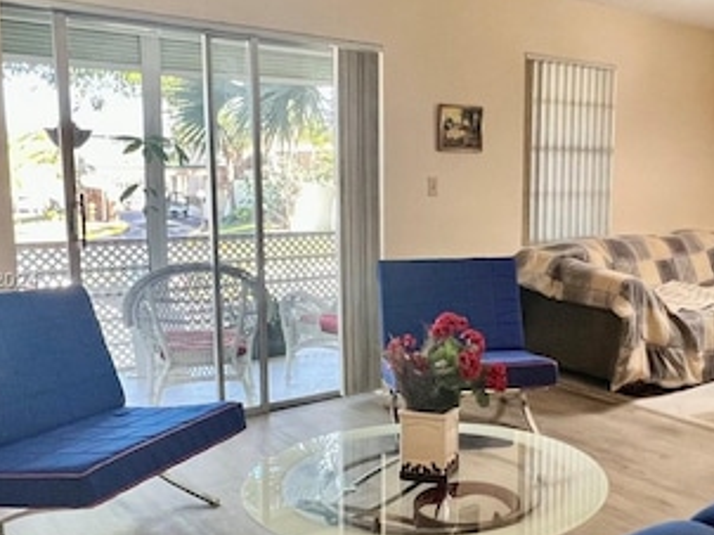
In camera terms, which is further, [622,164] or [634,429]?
[622,164]

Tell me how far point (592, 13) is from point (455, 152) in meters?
1.54

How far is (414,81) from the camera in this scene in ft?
14.2

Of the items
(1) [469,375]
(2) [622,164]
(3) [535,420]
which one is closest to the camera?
(1) [469,375]

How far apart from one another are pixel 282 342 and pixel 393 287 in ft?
2.69

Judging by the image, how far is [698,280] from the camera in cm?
514

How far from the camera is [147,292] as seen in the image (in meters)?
3.85

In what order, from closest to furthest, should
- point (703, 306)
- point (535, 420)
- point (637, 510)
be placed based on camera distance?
point (637, 510) < point (535, 420) < point (703, 306)

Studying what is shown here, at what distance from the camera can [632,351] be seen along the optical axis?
3988mm

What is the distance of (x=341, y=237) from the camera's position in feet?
14.0

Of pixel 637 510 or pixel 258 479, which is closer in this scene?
pixel 258 479

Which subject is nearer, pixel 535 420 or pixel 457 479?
pixel 457 479

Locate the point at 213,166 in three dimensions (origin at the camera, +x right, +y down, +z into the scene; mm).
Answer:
(-666, -487, 3913)

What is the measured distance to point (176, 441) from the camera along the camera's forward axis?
100 inches

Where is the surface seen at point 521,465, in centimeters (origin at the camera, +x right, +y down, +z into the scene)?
(48, 57, 214)

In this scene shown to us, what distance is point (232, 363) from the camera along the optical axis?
4064mm

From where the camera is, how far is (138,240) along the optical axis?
3818 millimetres

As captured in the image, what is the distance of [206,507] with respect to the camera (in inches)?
116

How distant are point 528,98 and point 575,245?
3.27 ft

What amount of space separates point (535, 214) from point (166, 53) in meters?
2.46

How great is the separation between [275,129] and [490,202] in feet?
4.76

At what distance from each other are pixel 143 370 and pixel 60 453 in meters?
1.51

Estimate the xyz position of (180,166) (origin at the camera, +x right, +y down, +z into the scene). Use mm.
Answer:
(-810, -478, 3872)
